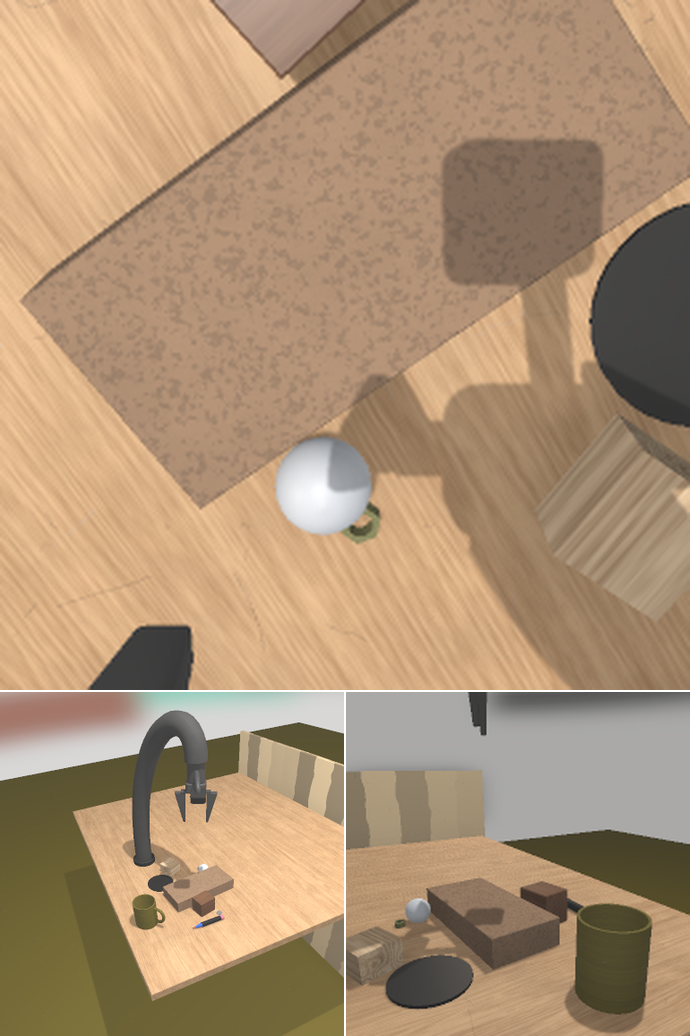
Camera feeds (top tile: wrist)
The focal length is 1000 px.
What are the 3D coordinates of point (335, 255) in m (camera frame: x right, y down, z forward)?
(-0.003, -0.032, 0.364)

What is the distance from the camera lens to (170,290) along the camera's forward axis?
367 millimetres

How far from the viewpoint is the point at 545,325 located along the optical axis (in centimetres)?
41.9

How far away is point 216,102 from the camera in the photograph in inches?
15.20

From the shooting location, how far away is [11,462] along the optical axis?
43.5cm

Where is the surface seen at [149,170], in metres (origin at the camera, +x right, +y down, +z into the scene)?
(-0.077, -0.069, 0.395)

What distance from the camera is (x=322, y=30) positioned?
0.33m

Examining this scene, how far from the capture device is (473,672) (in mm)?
476

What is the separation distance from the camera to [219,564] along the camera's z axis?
17.87 inches

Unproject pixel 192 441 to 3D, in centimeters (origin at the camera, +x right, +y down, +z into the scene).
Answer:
(-5.9, 3.7, 38.8)

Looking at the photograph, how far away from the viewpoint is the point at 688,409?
0.43 m

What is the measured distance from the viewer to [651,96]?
1.140 ft
